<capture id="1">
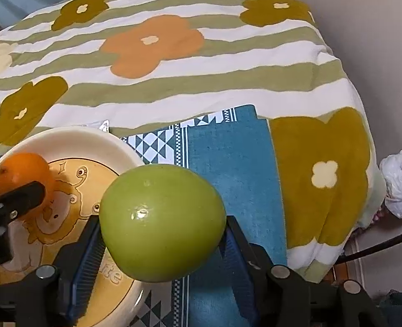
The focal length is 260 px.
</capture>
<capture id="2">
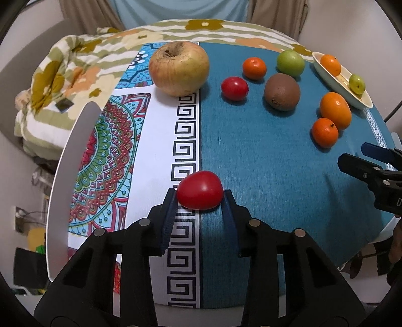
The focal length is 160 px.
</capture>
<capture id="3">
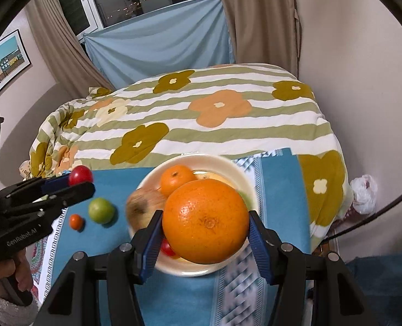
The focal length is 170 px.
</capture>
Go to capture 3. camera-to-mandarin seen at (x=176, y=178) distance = 24.7 cm.
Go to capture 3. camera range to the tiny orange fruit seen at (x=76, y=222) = 26.8 cm.
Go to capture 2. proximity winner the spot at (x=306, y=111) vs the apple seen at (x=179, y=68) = The apple seen at (x=179, y=68).
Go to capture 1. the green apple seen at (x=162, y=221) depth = 8.5 cm.
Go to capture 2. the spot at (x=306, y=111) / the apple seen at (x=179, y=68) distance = 18.1 cm.
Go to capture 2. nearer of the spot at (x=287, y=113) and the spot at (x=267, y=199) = The spot at (x=267, y=199).
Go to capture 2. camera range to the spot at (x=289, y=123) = 16.8 cm.
